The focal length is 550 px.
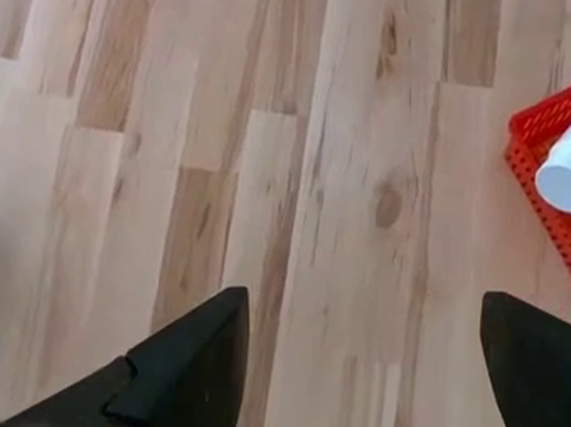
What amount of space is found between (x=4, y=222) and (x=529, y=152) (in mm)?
365

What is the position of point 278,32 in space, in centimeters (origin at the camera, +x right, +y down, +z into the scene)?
(-0.4, -13.6, 41.5)

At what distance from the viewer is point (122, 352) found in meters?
0.382

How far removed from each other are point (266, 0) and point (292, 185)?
0.146m

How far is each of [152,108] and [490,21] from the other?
0.264 meters

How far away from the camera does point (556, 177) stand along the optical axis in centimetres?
30.6

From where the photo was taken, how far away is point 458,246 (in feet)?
1.252

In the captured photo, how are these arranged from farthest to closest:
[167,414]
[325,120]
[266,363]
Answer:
[325,120] → [266,363] → [167,414]

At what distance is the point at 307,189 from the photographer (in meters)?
0.394

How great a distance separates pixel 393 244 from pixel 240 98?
0.509ft

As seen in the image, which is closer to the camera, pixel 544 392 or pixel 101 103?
pixel 544 392

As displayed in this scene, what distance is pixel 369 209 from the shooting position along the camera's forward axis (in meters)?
0.389

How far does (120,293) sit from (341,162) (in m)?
0.181

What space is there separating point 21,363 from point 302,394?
194 mm

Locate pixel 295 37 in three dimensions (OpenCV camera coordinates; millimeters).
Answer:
(8, -132, 414)

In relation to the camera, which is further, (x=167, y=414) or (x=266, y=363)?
(x=266, y=363)

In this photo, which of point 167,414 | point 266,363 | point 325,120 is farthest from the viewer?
point 325,120

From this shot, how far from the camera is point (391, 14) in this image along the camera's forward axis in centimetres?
41.4

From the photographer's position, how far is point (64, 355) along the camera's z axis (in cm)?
38.3

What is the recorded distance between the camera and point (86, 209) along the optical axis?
40.0 cm

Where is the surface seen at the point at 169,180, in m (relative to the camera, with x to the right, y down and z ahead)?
(-0.083, -0.023, 0.400)

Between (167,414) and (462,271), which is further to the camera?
(462,271)

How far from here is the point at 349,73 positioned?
1.336 ft
